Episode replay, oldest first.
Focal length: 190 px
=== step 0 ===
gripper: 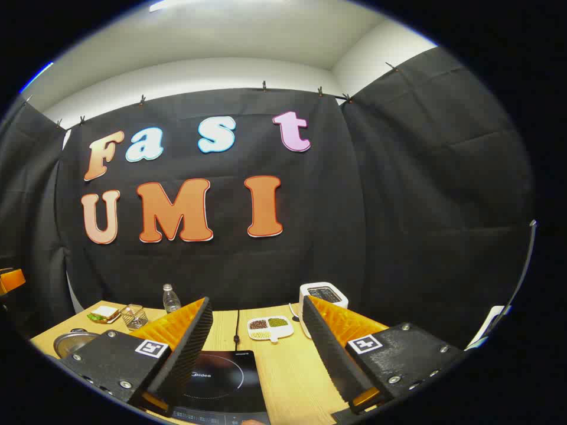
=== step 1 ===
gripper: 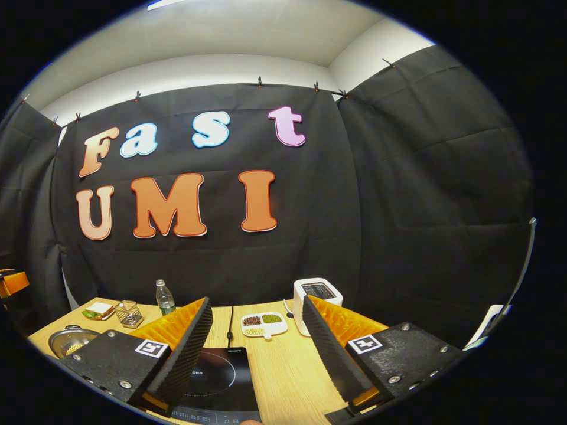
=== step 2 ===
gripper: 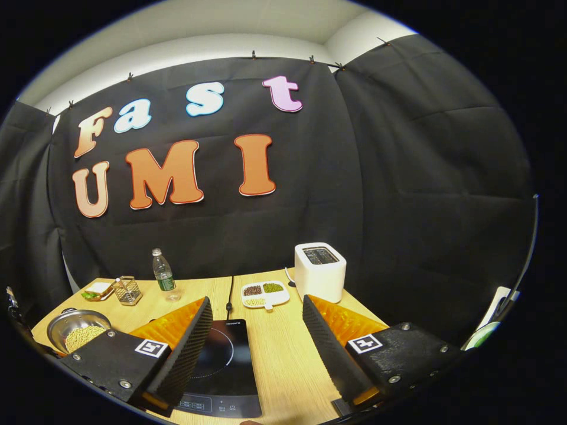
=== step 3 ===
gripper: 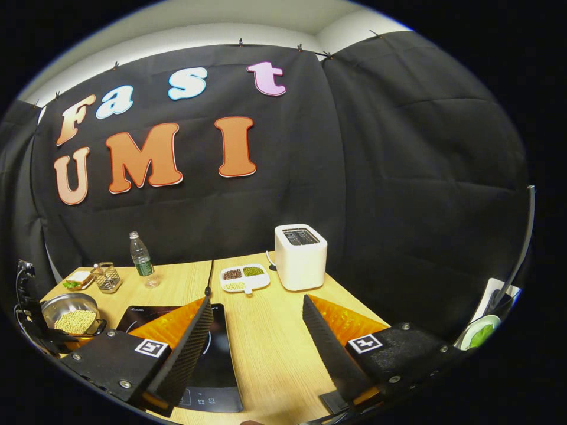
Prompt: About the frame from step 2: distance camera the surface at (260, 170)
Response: 834 millimeters.

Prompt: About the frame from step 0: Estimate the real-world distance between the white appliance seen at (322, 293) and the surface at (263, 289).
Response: 401 millimeters.

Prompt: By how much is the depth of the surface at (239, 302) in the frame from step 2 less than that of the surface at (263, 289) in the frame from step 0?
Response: 300 millimeters.

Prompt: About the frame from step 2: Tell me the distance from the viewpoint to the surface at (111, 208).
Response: 638 millimeters.

